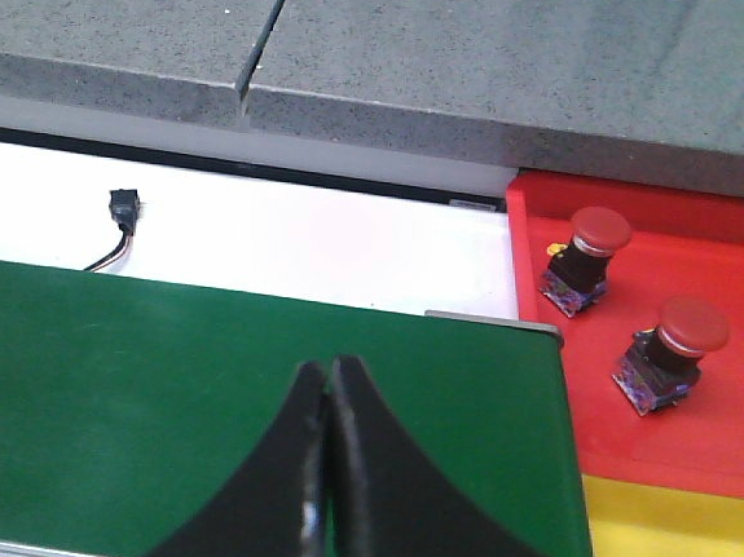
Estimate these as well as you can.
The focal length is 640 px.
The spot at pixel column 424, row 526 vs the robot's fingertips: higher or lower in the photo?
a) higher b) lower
b)
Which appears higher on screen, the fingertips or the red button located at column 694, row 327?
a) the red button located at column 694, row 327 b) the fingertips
a)
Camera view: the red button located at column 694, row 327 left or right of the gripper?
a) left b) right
b)
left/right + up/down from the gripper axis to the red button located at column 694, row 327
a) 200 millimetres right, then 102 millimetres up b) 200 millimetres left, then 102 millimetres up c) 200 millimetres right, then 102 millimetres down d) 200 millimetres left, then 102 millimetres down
c)
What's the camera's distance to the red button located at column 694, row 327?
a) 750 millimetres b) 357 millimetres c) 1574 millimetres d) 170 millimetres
b)
